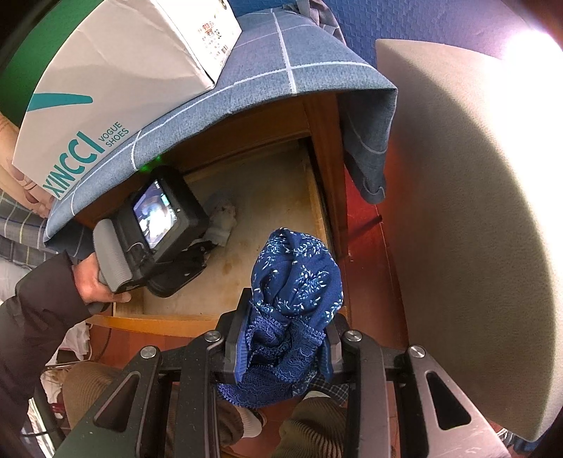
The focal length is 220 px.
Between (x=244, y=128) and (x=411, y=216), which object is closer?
(x=244, y=128)

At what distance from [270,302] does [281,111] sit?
15.3 centimetres

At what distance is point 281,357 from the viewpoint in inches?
3.46

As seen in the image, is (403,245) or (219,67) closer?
(219,67)

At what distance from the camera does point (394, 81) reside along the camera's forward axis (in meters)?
0.174

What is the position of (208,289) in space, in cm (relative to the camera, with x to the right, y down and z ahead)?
(-11.2, 7.6, 31.2)

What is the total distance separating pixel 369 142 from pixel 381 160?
0.022m

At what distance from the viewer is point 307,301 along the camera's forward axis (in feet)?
0.283

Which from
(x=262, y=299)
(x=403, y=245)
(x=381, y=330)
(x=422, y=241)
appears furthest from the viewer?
(x=381, y=330)

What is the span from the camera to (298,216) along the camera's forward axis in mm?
312

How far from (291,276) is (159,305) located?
0.339 meters

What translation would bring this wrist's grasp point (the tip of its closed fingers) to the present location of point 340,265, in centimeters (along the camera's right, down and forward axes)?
(14.4, 2.8, 39.1)

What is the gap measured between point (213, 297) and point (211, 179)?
226mm

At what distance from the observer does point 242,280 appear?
30.1 cm

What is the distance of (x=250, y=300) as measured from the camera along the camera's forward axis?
97 millimetres

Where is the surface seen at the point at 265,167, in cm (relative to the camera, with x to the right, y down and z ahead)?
(-2.9, -12.6, 36.7)

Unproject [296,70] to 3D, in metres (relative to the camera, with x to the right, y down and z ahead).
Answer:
(0.008, -0.095, 0.095)

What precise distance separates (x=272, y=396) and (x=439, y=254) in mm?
216

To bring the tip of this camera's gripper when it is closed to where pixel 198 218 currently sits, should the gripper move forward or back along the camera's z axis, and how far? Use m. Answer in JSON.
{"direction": "forward", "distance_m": 0.062}

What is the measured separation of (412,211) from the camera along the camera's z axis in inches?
9.90

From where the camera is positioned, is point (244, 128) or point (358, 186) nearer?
point (244, 128)

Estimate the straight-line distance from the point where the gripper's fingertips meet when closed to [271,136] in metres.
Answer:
0.147

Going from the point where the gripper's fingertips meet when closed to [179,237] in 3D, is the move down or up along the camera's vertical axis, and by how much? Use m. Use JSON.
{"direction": "up", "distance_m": 0.038}

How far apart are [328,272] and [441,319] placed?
21.9cm

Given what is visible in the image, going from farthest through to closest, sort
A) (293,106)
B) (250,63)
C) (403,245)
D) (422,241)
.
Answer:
1. (403,245)
2. (422,241)
3. (293,106)
4. (250,63)

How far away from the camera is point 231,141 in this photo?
0.621 feet

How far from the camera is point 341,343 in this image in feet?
0.247
